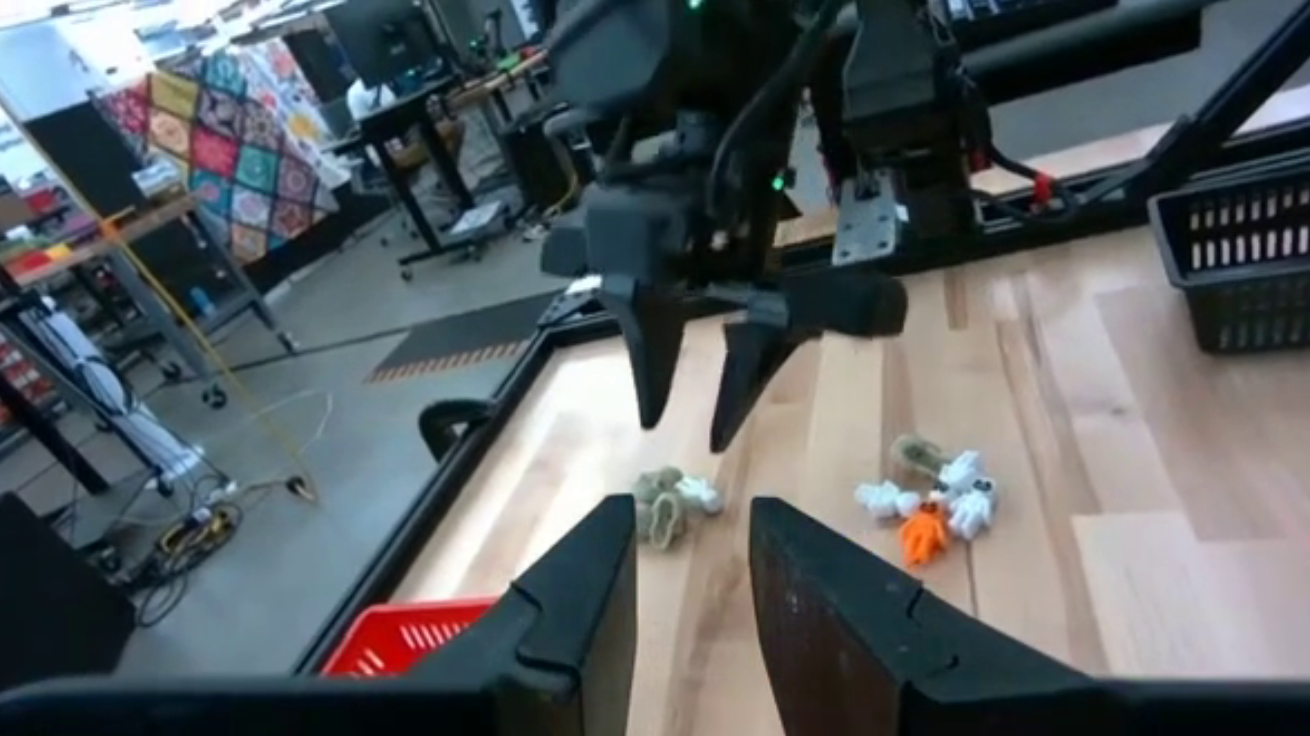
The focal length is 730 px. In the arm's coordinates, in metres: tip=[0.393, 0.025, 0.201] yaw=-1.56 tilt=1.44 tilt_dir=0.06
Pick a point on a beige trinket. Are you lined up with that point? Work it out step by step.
Beige trinket: pixel (670, 505)
Going straight down, the gripper lands: below the picture
Gap right in the picture ≈ -0.055 m
Gap up in the picture ≈ 0.265 m
Picture right, in the arm's axes = (cos(yaw), sin(yaw)) = (cos(-1.56), sin(-1.56)) = (0.011, -1.000)
Picture up, in the arm's axes = (-sin(yaw), cos(yaw)) = (1.000, 0.011)
Move = gap right × picture right + gap up × picture up = -0.055 × (0.011, -1.000) + 0.265 × (1.000, 0.011) = (0.264, 0.058) m
Target = tip + move = (0.393, 0.025) + (0.264, 0.058) = (0.657, 0.083) m
Length of the move = √(0.264² + 0.058²) = 0.270 m
Lined up (within 0.02 m)? 0.270 ≥ 0.02, so no
